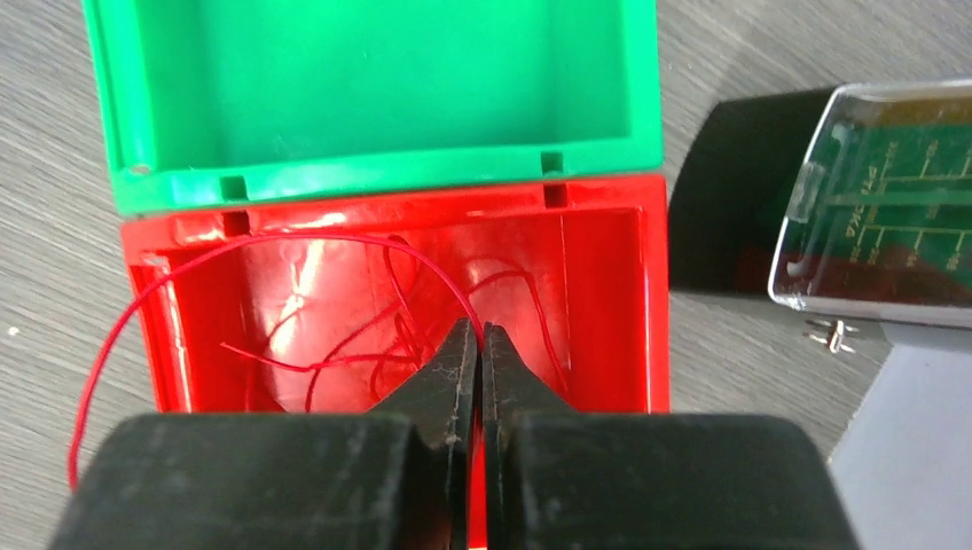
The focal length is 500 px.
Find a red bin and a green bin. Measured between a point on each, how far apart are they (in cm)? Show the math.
Red bin: at (345, 211), depth ≈ 13.8 cm
Green bin: at (379, 172), depth ≈ 13.9 cm
Gap across the image ≈ 1.5 cm
Depth gap = 13.9 - 13.8 = 0.1 cm
Total distance = √(gap across the image² + depth gap²) = √(1.5² + 0.1²) = 1.5 cm
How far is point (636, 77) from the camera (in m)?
0.15
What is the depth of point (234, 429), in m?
0.03
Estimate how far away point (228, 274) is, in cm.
20.3
